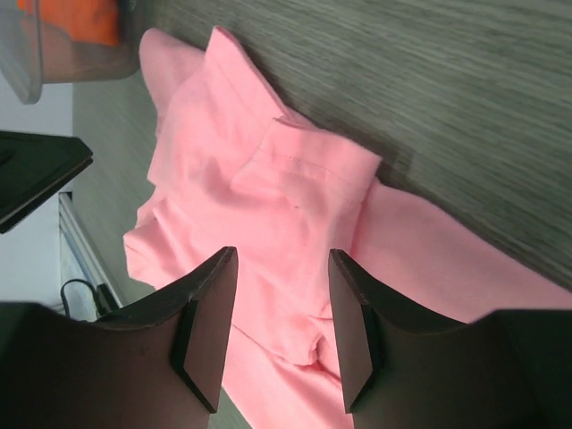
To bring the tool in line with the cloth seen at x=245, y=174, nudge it left.
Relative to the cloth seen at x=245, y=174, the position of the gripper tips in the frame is lower.
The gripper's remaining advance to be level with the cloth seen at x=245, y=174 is 6 cm.
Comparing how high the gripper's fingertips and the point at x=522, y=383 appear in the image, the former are higher.
